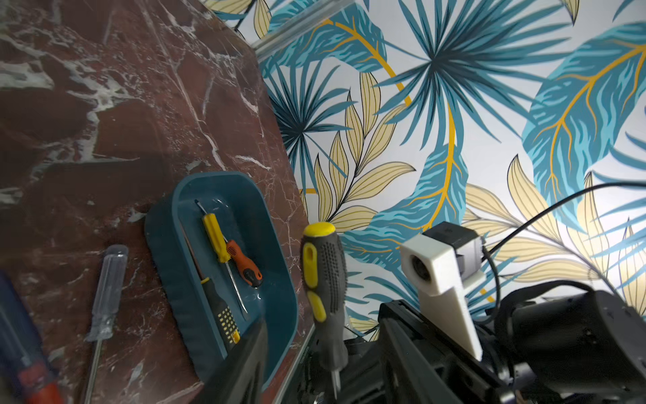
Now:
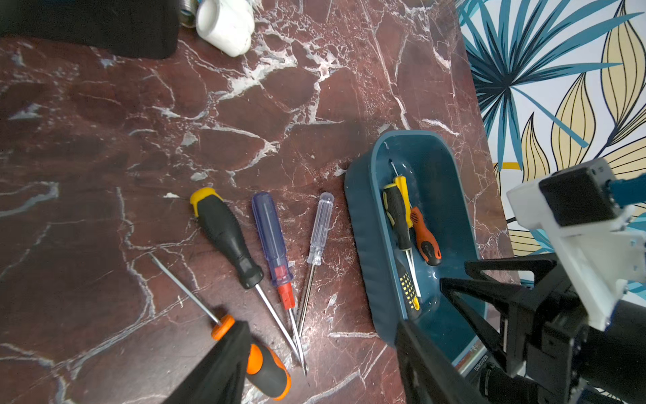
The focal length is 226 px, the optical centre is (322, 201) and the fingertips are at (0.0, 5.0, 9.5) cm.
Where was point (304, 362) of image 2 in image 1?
out of view
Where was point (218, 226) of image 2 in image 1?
out of view
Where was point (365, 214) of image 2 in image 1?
[173, 261]
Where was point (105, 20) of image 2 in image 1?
out of view
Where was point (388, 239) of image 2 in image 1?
[198, 284]
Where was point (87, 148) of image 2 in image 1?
out of view
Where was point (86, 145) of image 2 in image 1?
out of view
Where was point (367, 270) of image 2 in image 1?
[183, 319]
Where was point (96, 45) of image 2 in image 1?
out of view
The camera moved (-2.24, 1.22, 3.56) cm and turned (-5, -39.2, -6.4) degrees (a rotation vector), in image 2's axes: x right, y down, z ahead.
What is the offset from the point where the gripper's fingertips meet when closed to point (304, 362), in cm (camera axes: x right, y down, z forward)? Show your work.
In image 1: out of view, so can't triangulate
Estimated depth: about 22.1 cm
Right of the camera: about -1.8 cm
Down from the camera: about 14.8 cm
Offset = (right, down, depth) - fingertips = (-1.8, 14.8, 22.1) - (0.0, 5.0, 9.5) = (-1.8, 9.8, 12.6) cm
Between the fingers? no
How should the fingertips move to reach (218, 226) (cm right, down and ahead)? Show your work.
In image 1: out of view, so can't triangulate
Estimated depth: about 17.8 cm
Right of the camera = (x - centre x) * depth / focal length = (218 - 322) * 17.8 / 226 = -8.2 cm
Down from the camera = (y - centre y) * depth / focal length = (226 - 201) * 17.8 / 226 = 2.0 cm
Offset = (right, down, depth) - fingertips = (-8.2, 2.0, 17.8) - (0.0, 5.0, 9.5) = (-8.2, -3.0, 8.3) cm
Between the fingers? no
